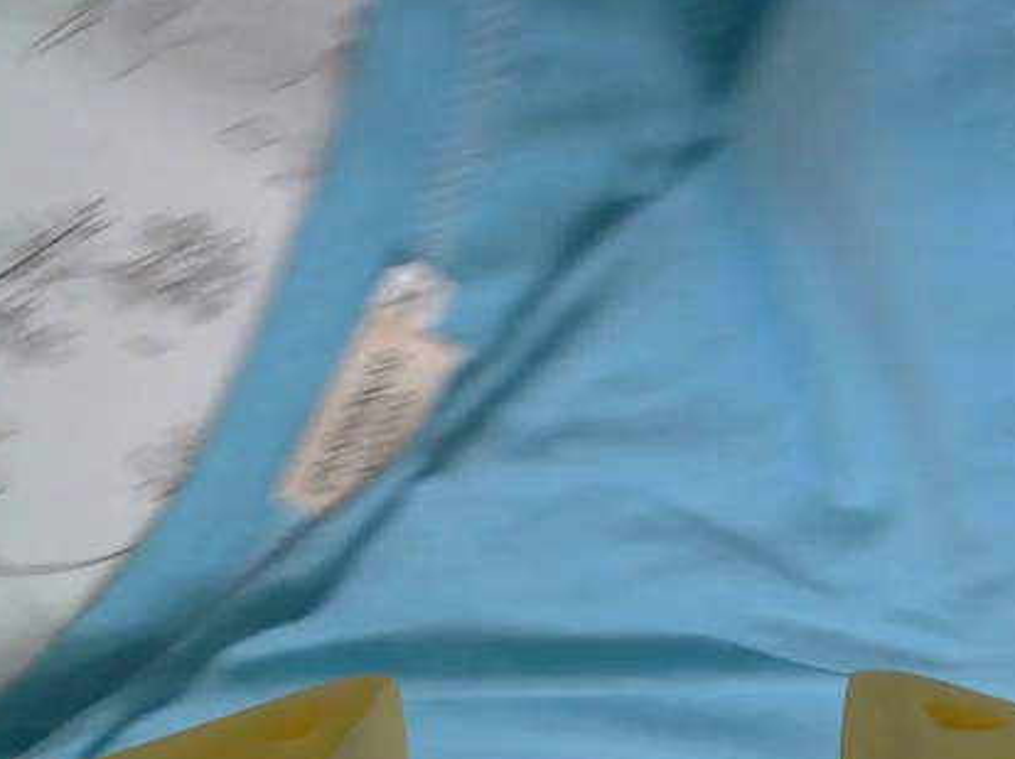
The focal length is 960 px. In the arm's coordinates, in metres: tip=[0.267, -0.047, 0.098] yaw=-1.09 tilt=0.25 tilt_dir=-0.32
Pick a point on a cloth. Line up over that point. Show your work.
Cloth: pixel (890, 350)
Going straight down, the gripper lands at: (534, 427)
Error right in the picture: about 0.069 m
Error up in the picture: about 0.010 m
Picture right, in the arm's axes = (cos(yaw), sin(yaw)) = (cos(-1.09), sin(-1.09)) = (0.462, -0.887)
Picture up, in the arm's axes = (-sin(yaw), cos(yaw)) = (0.887, 0.462)
Move = error right * picture right + error up * picture up = 0.069 * (0.462, -0.887) + 0.010 * (0.887, 0.462) = (0.041, -0.057) m
Goal = tip + move = (0.267, -0.047) + (0.041, -0.057) = (0.308, -0.104) m
Length of the move = sqrt(0.041^2 + (-0.057)^2) = 0.070 m
Lined up already (within 0.02 m)? 0.070 >= 0.02, so no
